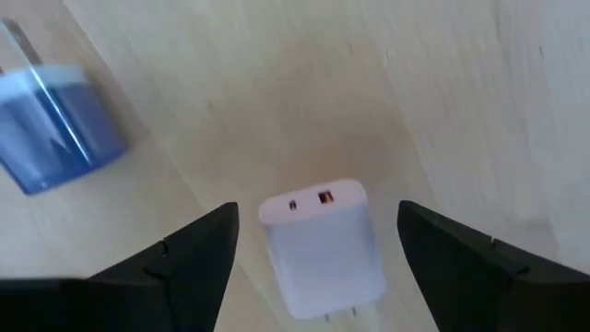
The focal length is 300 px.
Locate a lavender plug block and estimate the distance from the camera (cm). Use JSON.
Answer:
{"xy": [55, 129], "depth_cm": 9.1}

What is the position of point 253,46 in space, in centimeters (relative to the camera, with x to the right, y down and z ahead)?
(-1.5, -4.5, 11.3)

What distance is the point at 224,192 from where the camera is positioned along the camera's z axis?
128 millimetres

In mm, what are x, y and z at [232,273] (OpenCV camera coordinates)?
(-29, 51, 139)

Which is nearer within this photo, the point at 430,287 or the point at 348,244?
the point at 430,287

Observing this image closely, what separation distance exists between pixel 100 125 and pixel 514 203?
0.588 ft

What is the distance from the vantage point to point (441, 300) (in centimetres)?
8.2

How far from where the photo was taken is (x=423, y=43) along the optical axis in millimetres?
117

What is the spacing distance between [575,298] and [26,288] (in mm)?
77

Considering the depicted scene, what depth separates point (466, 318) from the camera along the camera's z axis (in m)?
0.071

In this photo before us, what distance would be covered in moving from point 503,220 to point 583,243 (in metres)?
0.046

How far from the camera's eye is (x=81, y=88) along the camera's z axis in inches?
4.00

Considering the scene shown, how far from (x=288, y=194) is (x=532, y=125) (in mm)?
111

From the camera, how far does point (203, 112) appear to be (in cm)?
11.8

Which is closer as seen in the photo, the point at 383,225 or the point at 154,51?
the point at 154,51

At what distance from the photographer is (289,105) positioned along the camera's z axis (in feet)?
0.393

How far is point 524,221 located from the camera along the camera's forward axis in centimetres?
14.3

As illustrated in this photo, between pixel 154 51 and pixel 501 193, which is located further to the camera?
pixel 501 193

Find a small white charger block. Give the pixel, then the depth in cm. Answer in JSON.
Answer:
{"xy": [322, 244], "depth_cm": 10.8}
